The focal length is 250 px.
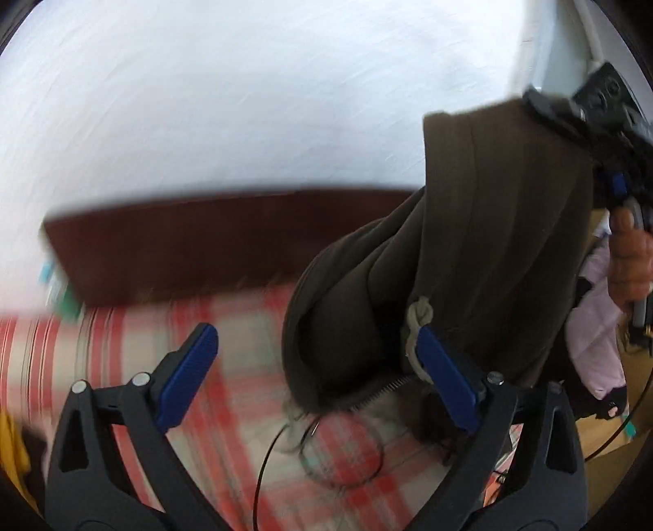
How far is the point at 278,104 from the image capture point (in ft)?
1.067

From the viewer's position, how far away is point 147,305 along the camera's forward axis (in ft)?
1.446

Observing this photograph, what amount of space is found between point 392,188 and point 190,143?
1.348 feet

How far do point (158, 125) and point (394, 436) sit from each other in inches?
24.71

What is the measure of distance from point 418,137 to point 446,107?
0.329 feet

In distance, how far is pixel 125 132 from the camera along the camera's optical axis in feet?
0.779

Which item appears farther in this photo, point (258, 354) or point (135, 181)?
point (258, 354)

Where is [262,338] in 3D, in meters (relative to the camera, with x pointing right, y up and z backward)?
(-0.111, -0.150, -0.463)

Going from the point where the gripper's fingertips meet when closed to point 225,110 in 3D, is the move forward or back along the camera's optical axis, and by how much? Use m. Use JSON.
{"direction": "forward", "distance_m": 0.166}

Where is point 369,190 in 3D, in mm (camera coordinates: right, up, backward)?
(101, 142, -484)

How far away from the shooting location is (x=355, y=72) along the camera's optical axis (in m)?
0.318

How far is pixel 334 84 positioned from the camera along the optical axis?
12.94 inches

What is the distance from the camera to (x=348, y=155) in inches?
17.27

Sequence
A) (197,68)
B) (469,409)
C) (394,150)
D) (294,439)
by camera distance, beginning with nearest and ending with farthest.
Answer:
(469,409) → (197,68) → (294,439) → (394,150)

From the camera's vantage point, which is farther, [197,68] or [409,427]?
[409,427]

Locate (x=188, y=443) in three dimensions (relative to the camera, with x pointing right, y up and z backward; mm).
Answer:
(-214, -297, -287)

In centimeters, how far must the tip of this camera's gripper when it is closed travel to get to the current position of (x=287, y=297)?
42.8

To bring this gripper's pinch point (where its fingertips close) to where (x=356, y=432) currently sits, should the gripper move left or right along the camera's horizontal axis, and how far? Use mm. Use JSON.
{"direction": "right", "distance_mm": 64}

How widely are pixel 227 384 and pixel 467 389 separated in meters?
0.417

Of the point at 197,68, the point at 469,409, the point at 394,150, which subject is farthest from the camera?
the point at 394,150

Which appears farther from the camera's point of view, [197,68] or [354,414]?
[354,414]

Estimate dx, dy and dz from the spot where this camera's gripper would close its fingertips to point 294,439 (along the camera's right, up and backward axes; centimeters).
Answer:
(-4.2, -25.5, -20.3)

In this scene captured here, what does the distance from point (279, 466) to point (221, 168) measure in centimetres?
48.5

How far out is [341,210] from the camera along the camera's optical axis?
0.488 meters

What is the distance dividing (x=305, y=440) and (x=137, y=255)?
17.01 inches

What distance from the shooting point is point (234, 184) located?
1.275 ft

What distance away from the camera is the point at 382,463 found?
0.316 m
